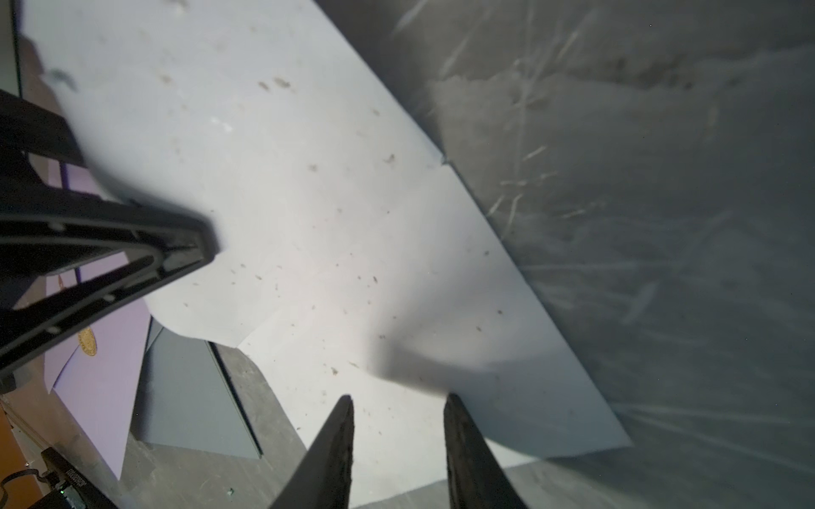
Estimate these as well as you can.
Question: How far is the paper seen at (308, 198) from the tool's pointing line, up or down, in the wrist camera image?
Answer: Offset is 0.061 metres up.

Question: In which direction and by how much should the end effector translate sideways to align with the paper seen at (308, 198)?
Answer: Should be 0.029 metres to the left.

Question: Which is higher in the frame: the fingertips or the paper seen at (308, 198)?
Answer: In the frame, the paper seen at (308, 198) appears higher than the fingertips.

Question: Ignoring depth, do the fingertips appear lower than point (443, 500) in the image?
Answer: No.

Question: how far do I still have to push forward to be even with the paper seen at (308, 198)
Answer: 0.023 metres from the fingertips.

